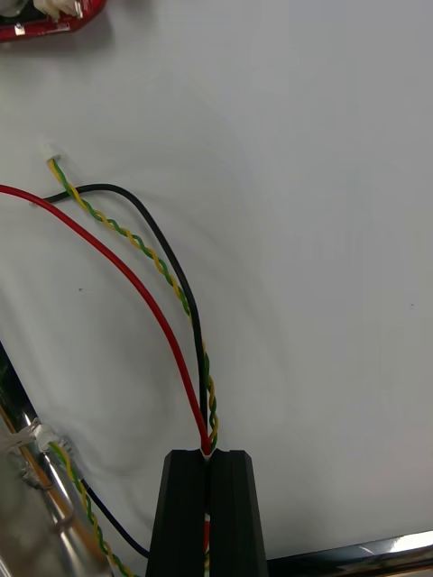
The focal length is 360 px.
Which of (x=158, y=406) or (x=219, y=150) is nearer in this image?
(x=219, y=150)

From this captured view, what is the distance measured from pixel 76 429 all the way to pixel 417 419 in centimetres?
12.7

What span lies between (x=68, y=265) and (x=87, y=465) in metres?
0.081

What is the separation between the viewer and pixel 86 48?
97 millimetres

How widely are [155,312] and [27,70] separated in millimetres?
79

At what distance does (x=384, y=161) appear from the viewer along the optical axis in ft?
0.341

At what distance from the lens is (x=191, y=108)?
0.330 feet

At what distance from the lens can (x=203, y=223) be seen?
110 mm

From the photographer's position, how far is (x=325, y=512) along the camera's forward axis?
0.472 feet

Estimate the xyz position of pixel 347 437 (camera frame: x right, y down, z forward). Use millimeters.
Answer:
(52, 56, 133)

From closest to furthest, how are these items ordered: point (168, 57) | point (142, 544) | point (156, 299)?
1. point (168, 57)
2. point (156, 299)
3. point (142, 544)

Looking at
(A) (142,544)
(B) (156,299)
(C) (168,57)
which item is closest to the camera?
(C) (168,57)

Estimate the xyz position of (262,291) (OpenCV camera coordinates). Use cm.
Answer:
(1.8, 0.1, 11.6)

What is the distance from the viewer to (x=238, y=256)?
4.44 inches

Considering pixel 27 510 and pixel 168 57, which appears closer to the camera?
pixel 168 57

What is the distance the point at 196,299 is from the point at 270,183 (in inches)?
1.70

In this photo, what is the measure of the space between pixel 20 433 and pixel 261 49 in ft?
0.487

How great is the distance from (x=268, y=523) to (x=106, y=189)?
0.474ft

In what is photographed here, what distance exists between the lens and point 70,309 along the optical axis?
120 millimetres

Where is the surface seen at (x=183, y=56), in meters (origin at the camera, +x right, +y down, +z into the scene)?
(-0.007, -0.064, 0.097)

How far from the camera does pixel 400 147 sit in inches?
4.05

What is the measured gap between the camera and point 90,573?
149 millimetres
